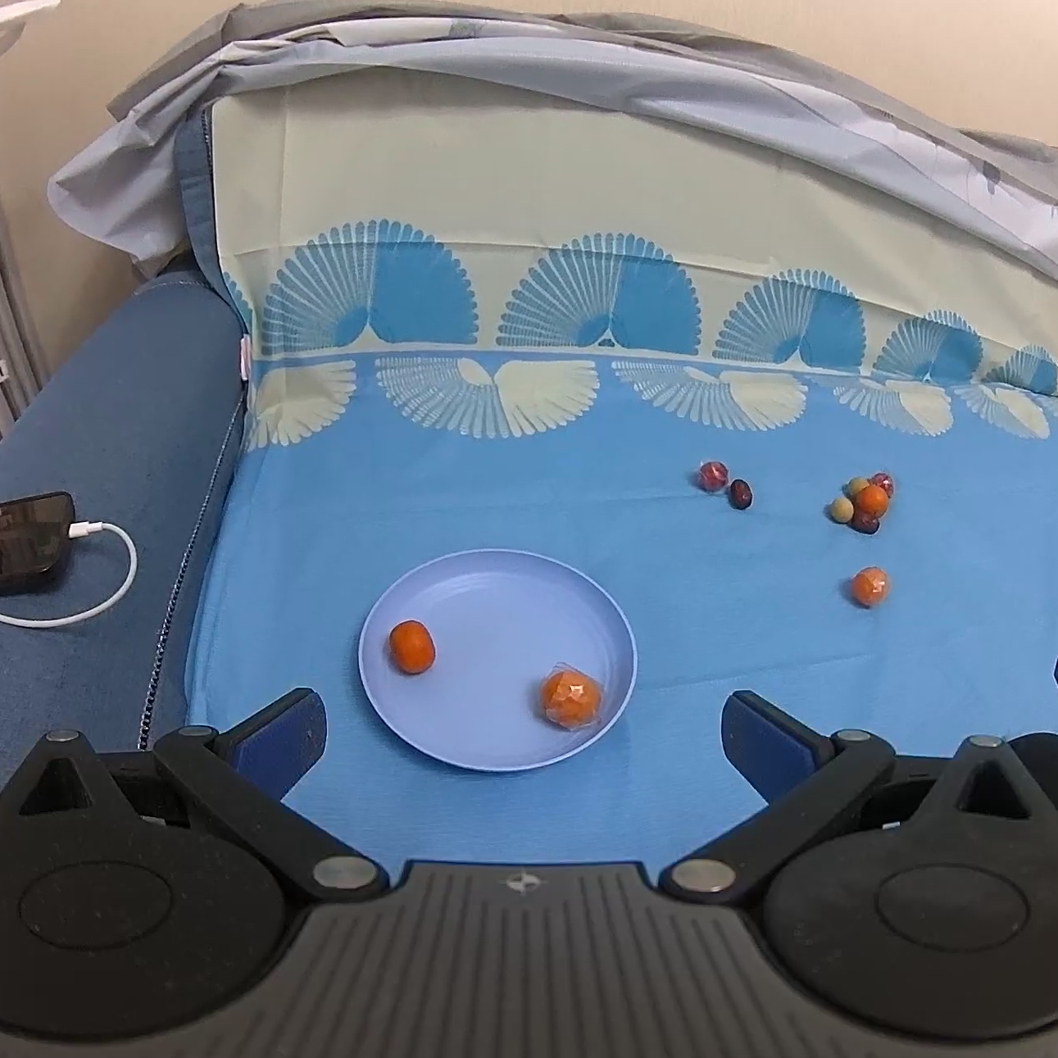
Going by the picture, should the blue cloth at (138,427) be shifted left or right to make it more off-centre?

left

If the blue cloth at (138,427) were dragged vertically to the bottom of the photo, would the bottom-right quarter contain it?

no

Suppose the photo is turned upside down. Does the small orange at (411,642) end up nearer the bottom than the red fruit at (711,471)?

no

